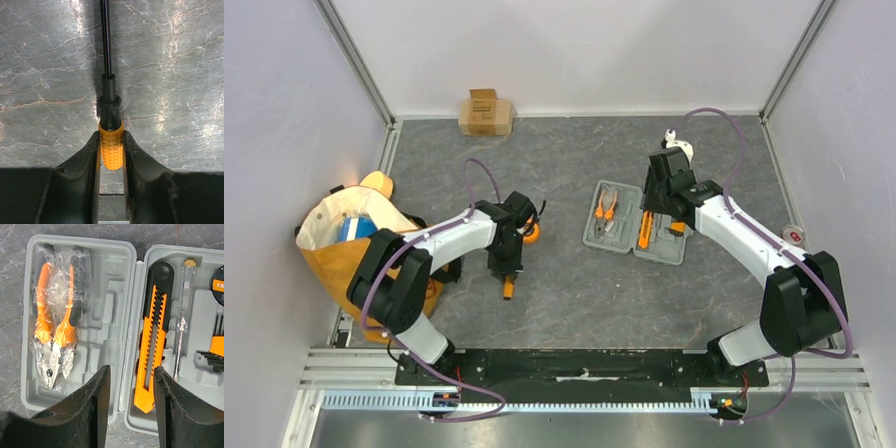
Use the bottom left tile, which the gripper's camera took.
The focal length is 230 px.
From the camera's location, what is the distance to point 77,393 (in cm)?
10.0

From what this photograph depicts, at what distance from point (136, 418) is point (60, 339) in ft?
0.406

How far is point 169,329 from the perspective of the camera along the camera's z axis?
0.242m

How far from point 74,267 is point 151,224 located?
96 millimetres

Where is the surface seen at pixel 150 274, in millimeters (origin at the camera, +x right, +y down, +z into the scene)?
(40, -63, 232)

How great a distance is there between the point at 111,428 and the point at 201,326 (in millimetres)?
168

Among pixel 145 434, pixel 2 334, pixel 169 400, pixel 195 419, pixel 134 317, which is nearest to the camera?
pixel 195 419

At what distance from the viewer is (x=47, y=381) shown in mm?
275

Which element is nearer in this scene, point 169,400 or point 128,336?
point 169,400

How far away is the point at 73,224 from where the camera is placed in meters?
0.267

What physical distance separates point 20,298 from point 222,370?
0.829ft

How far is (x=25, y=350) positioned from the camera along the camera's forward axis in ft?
0.892

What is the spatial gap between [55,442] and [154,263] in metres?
0.214

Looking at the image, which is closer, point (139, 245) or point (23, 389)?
point (139, 245)

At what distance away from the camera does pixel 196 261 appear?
0.228 meters

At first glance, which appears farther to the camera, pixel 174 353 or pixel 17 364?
pixel 17 364

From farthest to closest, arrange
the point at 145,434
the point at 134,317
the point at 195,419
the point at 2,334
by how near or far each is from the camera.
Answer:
the point at 2,334
the point at 145,434
the point at 134,317
the point at 195,419

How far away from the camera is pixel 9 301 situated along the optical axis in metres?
0.298

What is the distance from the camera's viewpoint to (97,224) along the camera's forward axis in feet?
0.854

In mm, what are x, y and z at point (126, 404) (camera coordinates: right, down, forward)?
(17, 77, 251)

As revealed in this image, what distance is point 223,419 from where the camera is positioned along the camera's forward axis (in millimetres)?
62

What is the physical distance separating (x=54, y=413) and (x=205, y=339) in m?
0.193

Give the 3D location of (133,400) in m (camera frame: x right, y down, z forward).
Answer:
(0.025, 0.073, 0.254)
